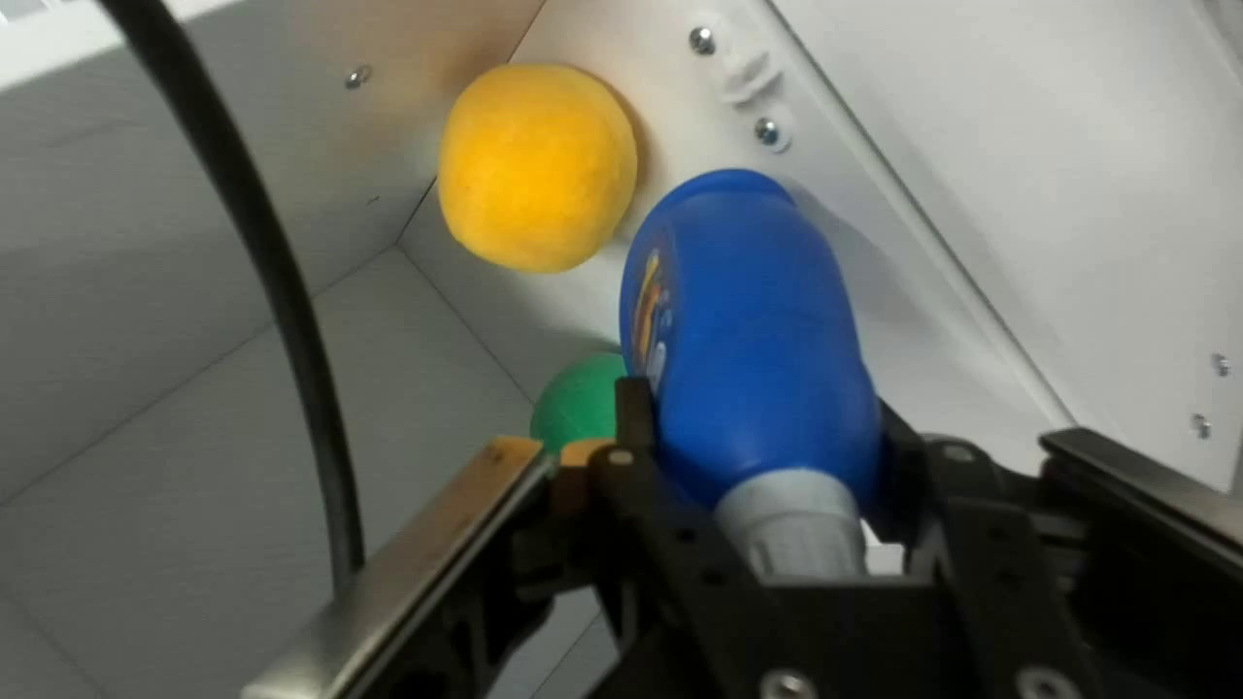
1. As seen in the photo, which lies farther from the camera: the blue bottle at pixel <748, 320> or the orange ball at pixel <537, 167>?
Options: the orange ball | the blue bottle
the orange ball
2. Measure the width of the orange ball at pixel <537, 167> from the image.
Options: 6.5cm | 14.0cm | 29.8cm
6.5cm
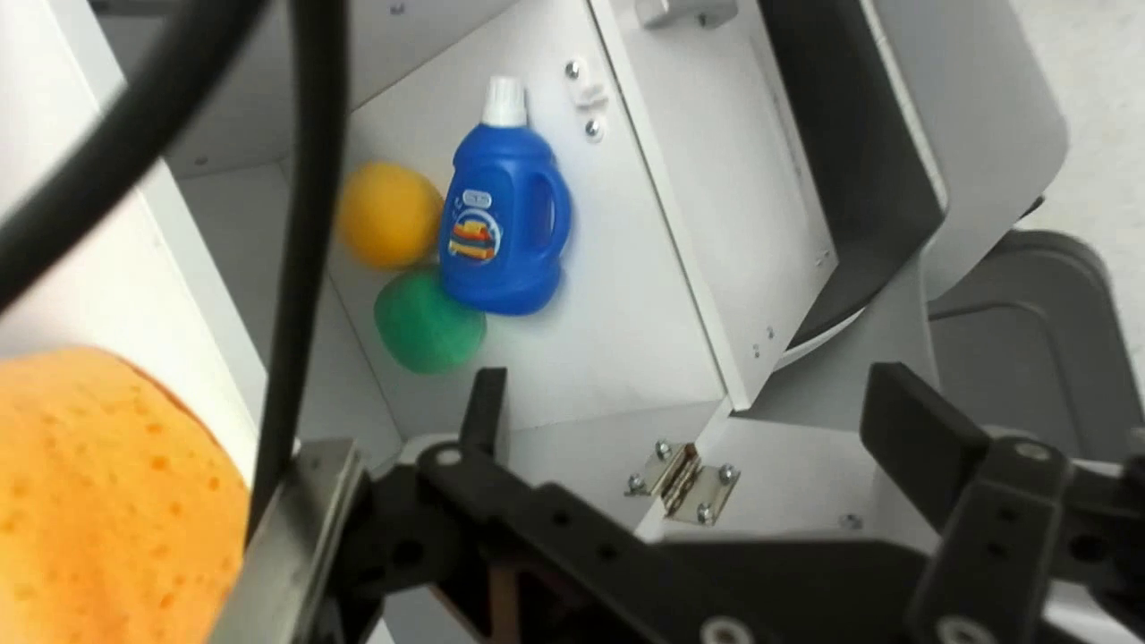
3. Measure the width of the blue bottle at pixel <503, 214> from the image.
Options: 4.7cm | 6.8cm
6.8cm
